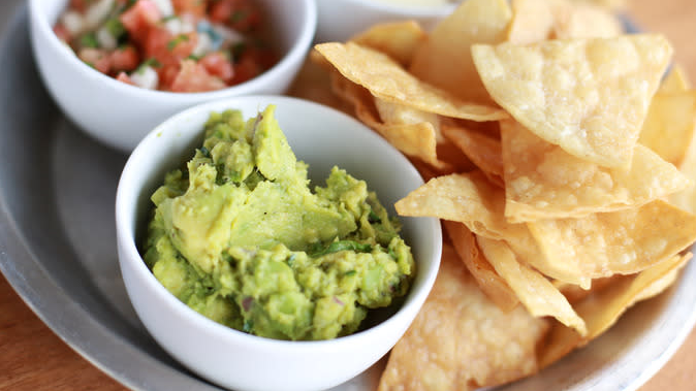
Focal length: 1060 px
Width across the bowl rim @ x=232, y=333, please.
About 9.1 cm.
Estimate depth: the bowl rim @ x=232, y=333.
About 28.5 cm.
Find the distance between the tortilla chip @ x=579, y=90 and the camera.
About 33.2 cm.
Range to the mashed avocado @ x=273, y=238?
About 30.5 cm.
